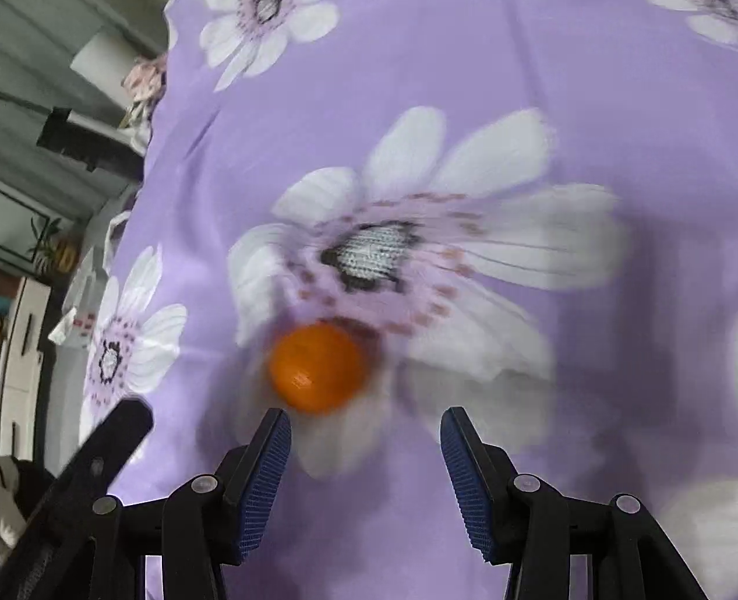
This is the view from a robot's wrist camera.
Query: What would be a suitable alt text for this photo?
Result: A black gripper reaches toward a small orange fruit on a purple floral sheet.
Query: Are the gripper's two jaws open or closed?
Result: Open
Query: Need depth of the spot at 451,450 from the camera. [centimeters]
Result: 10.1
Query: Camera-wise, the spot at 564,96 or the orange fruit at 315,367, which is closer?
Result: orange fruit at 315,367
Query: Which is nearest the camera out of the spot at 555,125 and the spot at 264,92?
Result: spot at 555,125
Query: How far off is the spot at 335,204 from whoever took this picture, in centimeters?
Result: 22.1
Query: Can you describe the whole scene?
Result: A round orange fruit rests on a purple fabric printed with large white flowers. The two dark jaws of a gripper reach in from the bottom of the view. Off to the left, beyond the edge of the fabric, part of a room is visible with grey curtain-like material and a white unit with drawers.
